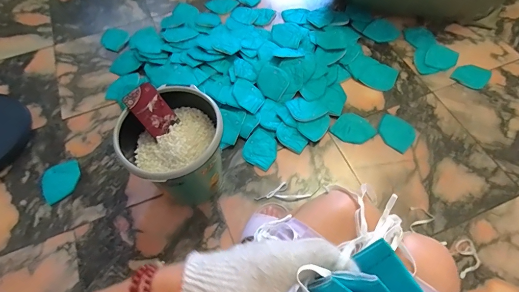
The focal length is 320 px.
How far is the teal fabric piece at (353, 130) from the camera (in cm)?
103.0
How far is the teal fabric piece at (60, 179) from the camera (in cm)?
98.2
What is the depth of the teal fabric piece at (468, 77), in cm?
112.3
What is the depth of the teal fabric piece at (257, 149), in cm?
100.0
